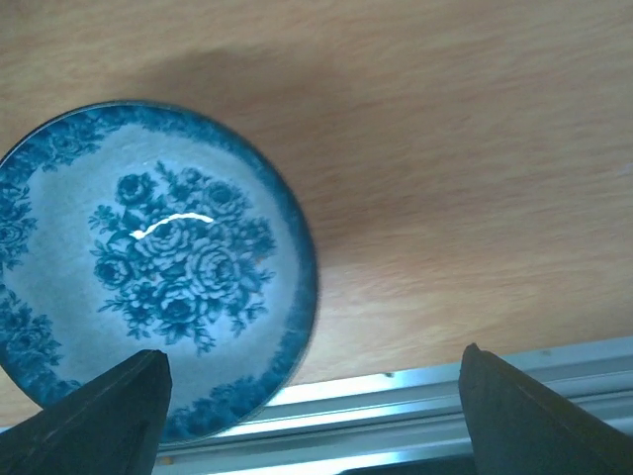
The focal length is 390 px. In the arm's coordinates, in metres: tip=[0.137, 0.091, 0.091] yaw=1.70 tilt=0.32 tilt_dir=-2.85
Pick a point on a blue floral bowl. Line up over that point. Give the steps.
Blue floral bowl: pixel (152, 233)
Spot straight below the gripper: (327, 282)
Error right in the picture ~ -0.076 m
Error up in the picture ~ 0.024 m
Picture right, in the arm's axes = (cos(yaw), sin(yaw)) = (cos(1.70), sin(1.70)) = (-0.129, 0.992)
Picture up, in the arm's axes = (-sin(yaw), cos(yaw)) = (-0.992, -0.129)
Move = error right * picture right + error up * picture up = -0.076 * (-0.129, 0.992) + 0.024 * (-0.992, -0.129) = (-0.014, -0.078) m
Target = tip + move = (0.137, 0.091) + (-0.014, -0.078) = (0.123, 0.013) m
Distance to move = sqrt((-0.014)**2 + (-0.078)**2) = 0.079 m
Lined up before moving (within 0.02 m)? 0.079 >= 0.02, so no
